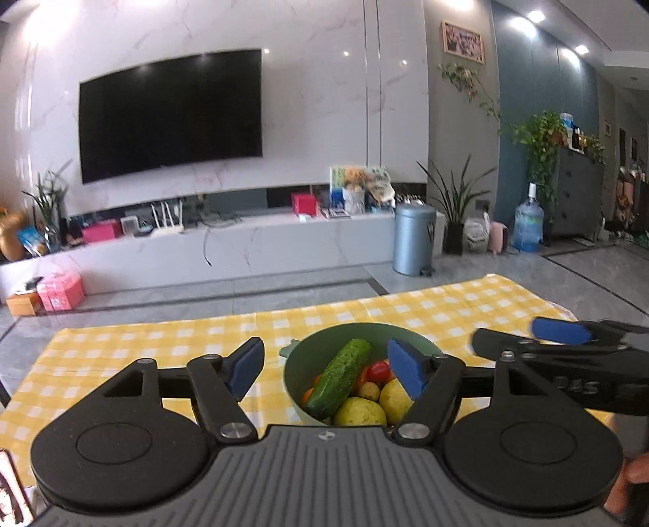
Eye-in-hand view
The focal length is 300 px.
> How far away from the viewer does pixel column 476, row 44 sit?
1.75 metres
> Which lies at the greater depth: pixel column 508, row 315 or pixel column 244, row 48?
pixel column 244, row 48
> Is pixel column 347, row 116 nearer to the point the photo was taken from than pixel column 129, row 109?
no
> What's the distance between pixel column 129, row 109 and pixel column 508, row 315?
2.02 metres
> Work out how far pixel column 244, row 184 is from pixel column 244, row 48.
0.87 metres
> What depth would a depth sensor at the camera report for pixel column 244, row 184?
1.78 metres
